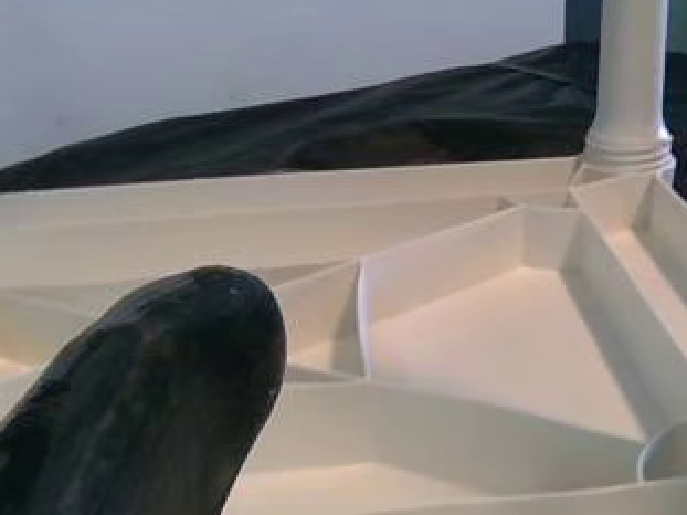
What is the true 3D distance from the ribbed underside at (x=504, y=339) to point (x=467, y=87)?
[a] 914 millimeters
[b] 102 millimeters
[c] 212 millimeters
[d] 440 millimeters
d
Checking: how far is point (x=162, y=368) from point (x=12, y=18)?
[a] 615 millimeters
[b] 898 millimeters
a
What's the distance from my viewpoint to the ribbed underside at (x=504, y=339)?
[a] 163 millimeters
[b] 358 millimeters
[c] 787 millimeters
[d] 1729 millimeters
b
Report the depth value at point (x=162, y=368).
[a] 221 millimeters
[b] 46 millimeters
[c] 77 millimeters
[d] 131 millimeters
c
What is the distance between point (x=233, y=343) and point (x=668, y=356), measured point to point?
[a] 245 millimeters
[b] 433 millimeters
a
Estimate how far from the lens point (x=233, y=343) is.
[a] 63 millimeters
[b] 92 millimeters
b
